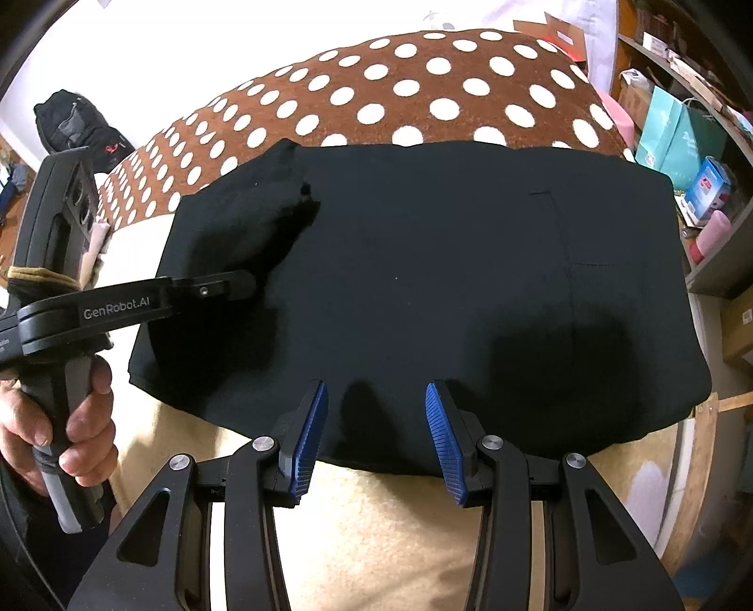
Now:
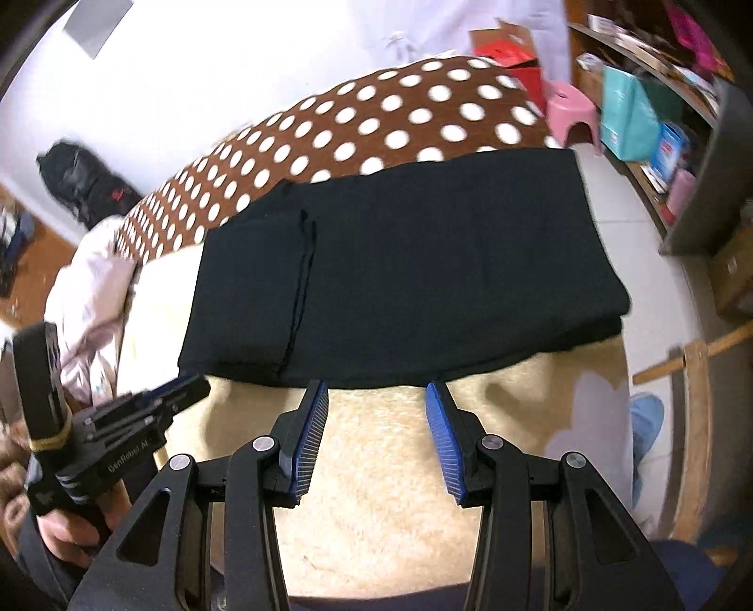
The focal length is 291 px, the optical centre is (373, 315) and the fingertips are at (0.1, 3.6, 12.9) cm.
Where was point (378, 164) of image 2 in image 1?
[416, 136]
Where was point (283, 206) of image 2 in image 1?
[277, 171]
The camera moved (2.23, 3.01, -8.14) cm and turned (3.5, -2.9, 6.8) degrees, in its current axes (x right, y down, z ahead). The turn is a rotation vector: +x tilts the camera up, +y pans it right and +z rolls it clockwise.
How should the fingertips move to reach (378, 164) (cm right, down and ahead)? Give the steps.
Match in image 1: (416, 136)
Lens distortion: too large to triangulate
Depth ≈ 28.0 cm
Right of the camera ≈ 0.5 cm
Down from the camera ≈ -16.1 cm
From the fingertips = (right, down, depth) - fingertips = (0.5, -16.1, 28.0) - (0.1, 3.6, 12.9) = (0.4, -19.7, 15.1) cm
Between the fingers? no
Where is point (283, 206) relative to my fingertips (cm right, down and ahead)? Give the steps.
Match in image 1: (277, 171)
Lens distortion: too large to triangulate
Depth ≈ 29.5 cm
Right of the camera ≈ -10.0 cm
Down from the camera ≈ -12.2 cm
From the fingertips = (right, down, depth) - fingertips = (-10.0, -12.2, 29.5) - (0.1, 3.6, 12.9) = (-10.1, -15.8, 16.6) cm
Between the fingers? no
